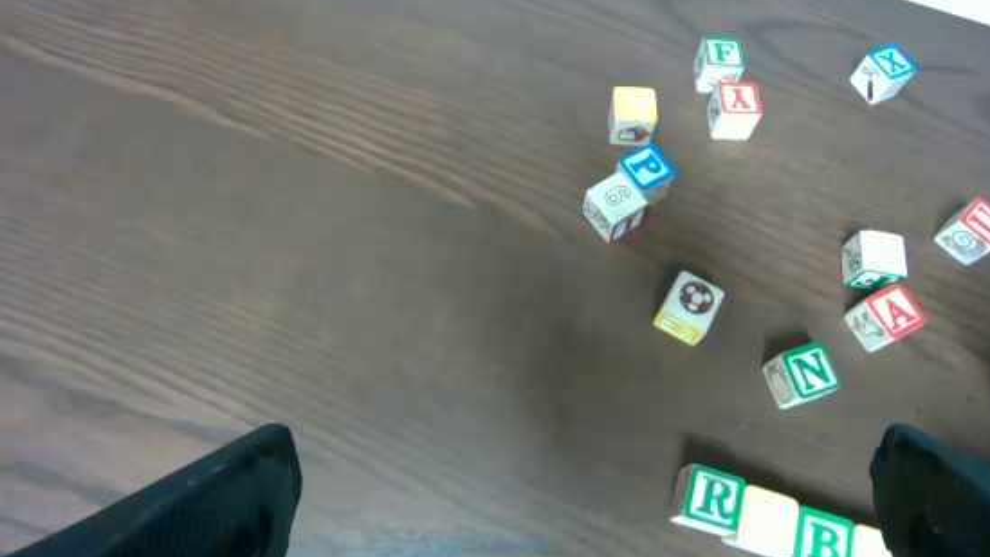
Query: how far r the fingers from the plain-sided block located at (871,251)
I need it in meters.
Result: It's 0.347 meters.
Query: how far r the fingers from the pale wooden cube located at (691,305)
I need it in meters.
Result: It's 0.267 meters.
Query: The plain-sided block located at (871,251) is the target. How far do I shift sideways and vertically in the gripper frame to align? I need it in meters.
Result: You'd move 0.190 meters to the right and 0.095 meters down.
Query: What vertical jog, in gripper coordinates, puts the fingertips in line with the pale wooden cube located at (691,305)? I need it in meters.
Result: The up/down move of the end effector in its own frame that lines it up with the pale wooden cube located at (691,305) is 0.112 meters down.
